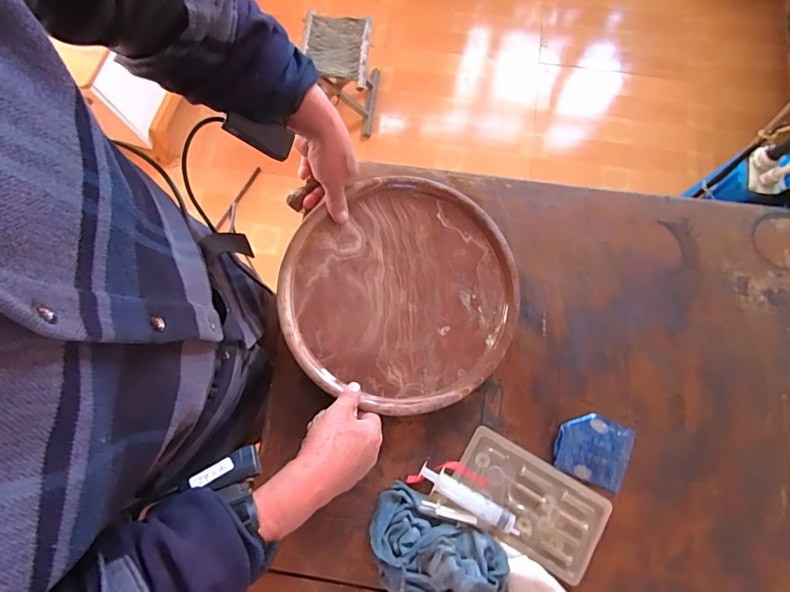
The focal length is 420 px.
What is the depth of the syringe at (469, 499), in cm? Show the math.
Edges: (421, 469), (519, 532)
Actual size ≈ 13.6 cm
Apparent size = √((519 - 421)² + (532 - 469)²) = 117 px
Distance from the camera = focal length × actual size / apparent size = 420 × 13.6 / 117 = 48.8 cm
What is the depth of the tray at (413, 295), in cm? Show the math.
Edges: (277, 295), (519, 295)
Actual size ≈ 31.0 cm
Apparent size = 519 - 277 = 242 px
Distance from the camera = focal length × actual size / apparent size = 420 × 31.0 / 242 = 53.8 cm
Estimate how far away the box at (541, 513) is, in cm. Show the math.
Edges: (460, 461), (597, 544)
Actual size ≈ 18.9 cm
Apparent size = √((597 - 460)² + (544 - 461)²) = 160 px
Distance from the camera = focal length × actual size / apparent size = 420 × 18.9 / 160 = 49.6 cm
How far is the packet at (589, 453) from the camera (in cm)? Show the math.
Edges: (556, 436), (628, 462)
Actual size ≈ 9.5 cm
Apparent size = √((628 - 556)² + (462 - 436)²) = 77 px
Distance from the camera = focal length × actual size / apparent size = 420 × 9.5 / 77 = 51.8 cm
